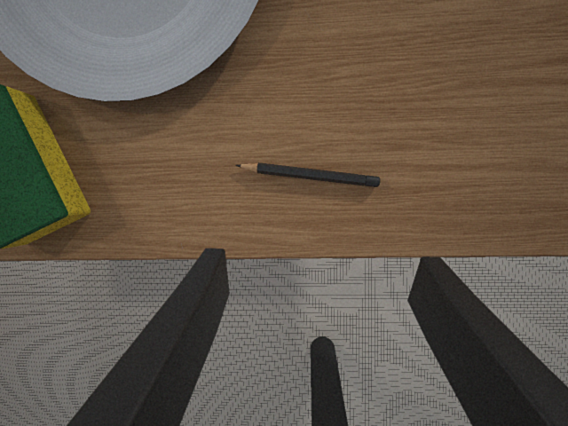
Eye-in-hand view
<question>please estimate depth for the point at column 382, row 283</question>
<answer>around 0.935 meters</answer>
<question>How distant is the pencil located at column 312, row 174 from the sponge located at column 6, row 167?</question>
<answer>around 0.219 meters</answer>
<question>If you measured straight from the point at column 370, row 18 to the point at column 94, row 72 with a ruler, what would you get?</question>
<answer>around 0.206 meters</answer>
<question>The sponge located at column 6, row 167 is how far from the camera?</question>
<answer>around 0.198 meters</answer>
